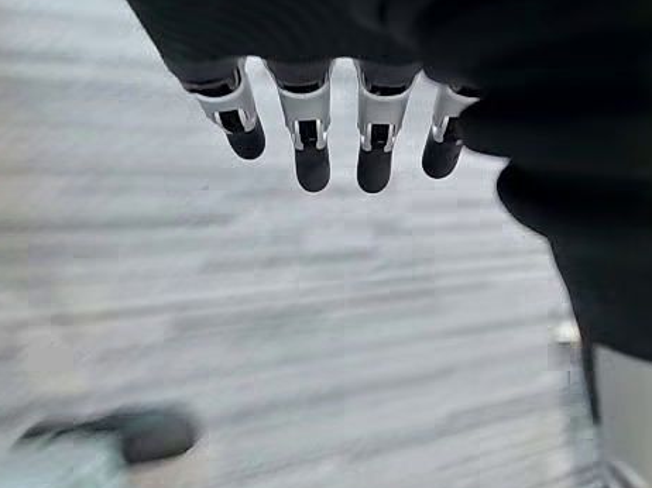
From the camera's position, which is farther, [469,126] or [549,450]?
[549,450]

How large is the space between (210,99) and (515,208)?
0.294ft

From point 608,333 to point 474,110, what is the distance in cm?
3.8

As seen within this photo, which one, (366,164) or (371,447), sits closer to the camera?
(366,164)

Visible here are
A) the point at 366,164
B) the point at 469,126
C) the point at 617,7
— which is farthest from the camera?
the point at 366,164

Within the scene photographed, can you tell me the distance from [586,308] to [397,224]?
1.719ft

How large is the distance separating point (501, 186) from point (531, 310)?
66.7cm

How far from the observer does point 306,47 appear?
0.248 ft

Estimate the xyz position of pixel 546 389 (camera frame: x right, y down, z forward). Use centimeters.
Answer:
(33.8, 22.4, 65.9)

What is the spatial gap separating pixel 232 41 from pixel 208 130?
0.449 m

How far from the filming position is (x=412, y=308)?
58.2 cm

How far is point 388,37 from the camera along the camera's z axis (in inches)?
2.76

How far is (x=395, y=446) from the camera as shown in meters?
0.555

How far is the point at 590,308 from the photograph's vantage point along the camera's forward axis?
0.063 m

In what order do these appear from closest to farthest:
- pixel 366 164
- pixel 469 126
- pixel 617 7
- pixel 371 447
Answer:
pixel 617 7
pixel 469 126
pixel 366 164
pixel 371 447

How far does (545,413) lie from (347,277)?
0.389m

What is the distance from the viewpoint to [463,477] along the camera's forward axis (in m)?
0.589

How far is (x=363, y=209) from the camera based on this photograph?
1.864 feet

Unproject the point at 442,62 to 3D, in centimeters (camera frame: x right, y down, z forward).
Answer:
(1.7, -2.6, 6.2)

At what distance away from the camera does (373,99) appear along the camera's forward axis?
15.1 centimetres

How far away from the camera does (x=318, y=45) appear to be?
0.075 meters

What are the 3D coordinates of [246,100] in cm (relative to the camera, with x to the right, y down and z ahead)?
(-2.4, -4.3, 13.5)

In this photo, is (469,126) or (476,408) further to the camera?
(476,408)
